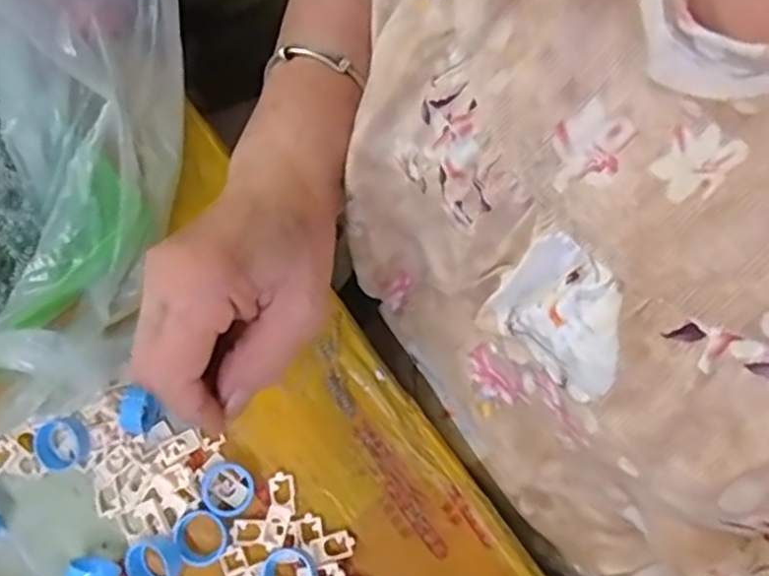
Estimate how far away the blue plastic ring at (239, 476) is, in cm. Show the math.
Endpoints: (227, 460), (227, 518)
Actual span ≈ 3.0 cm
Span in the image = 518 − 460 = 58 px
Focal length ≈ 700 px
Distance = focal length × actual span ÷ span in the image = 700 × 3.0 ÷ 58 = 36.2 cm
